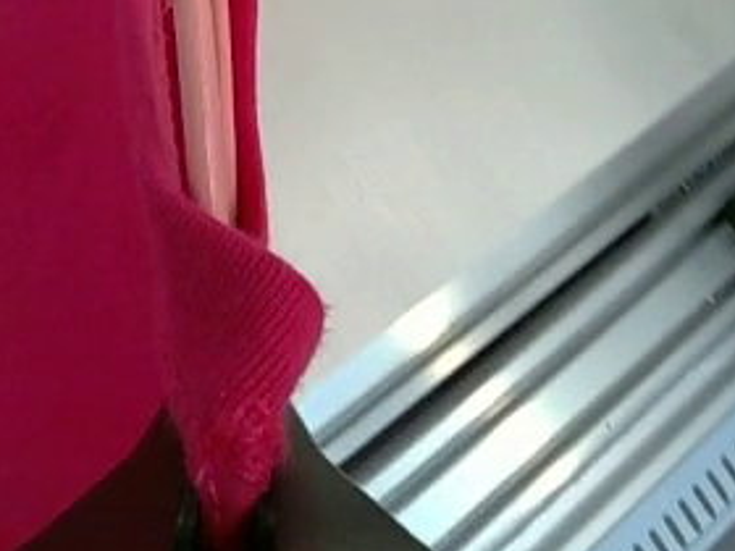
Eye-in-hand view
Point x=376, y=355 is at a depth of forty-four centimetres.
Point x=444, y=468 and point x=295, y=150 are fifteen centimetres apart.
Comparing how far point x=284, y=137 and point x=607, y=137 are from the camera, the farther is point x=607, y=137.
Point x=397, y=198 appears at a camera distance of forty-six centimetres.
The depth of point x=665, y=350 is fifty-one centimetres.
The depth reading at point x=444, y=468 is forty-five centimetres.
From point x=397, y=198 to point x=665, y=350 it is fifteen centimetres.
